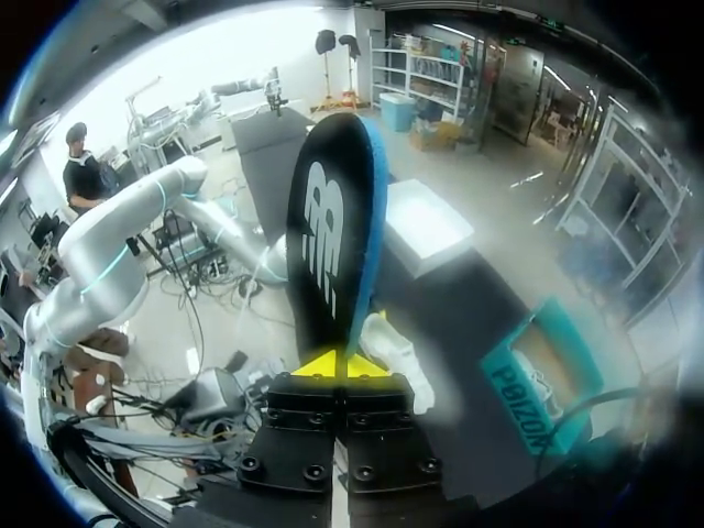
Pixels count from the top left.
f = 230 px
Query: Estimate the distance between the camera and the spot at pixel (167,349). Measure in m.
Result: 1.34 m
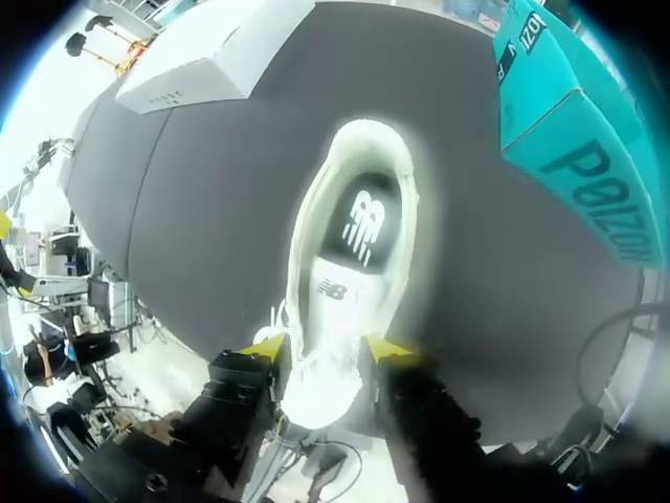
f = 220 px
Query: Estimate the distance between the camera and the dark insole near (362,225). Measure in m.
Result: 0.17 m
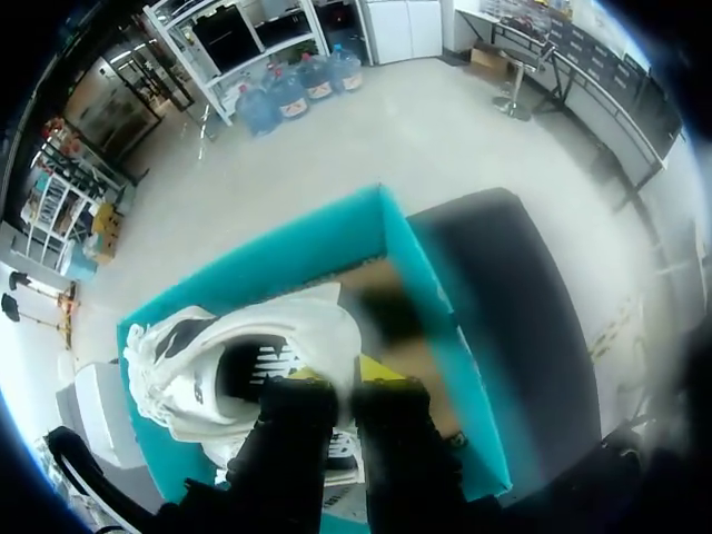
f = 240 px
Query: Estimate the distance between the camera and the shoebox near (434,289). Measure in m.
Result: 0.16 m
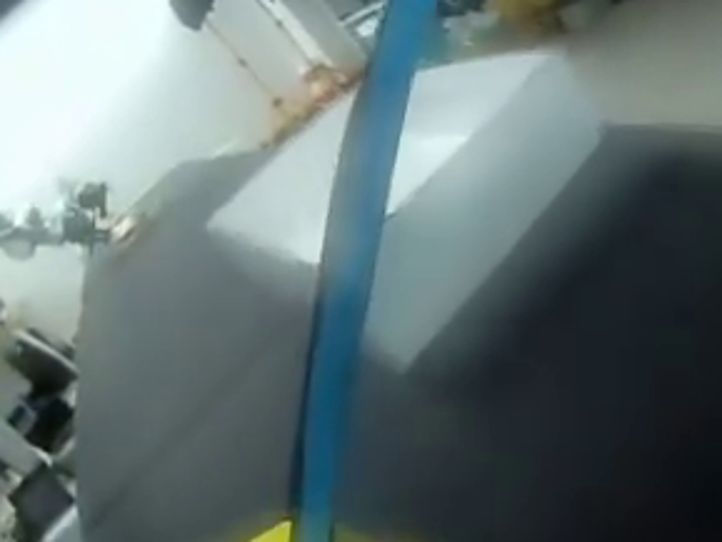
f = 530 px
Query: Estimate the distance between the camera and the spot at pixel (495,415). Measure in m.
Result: 0.30 m
